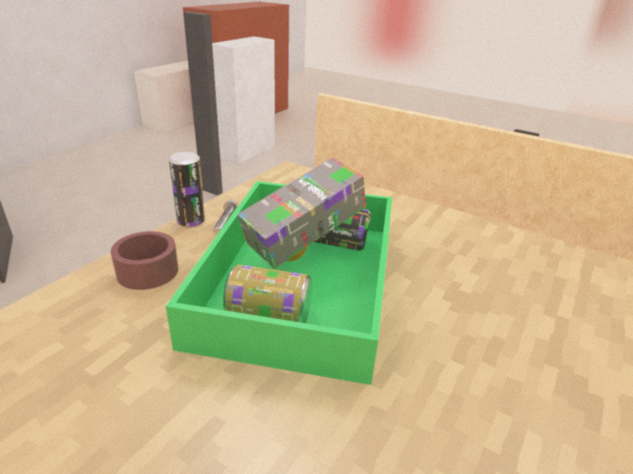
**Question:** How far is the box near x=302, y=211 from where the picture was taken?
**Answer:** 68.1 cm.

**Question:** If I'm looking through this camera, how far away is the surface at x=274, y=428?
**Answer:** 50.9 cm.

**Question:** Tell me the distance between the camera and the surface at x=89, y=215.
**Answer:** 236.3 cm.

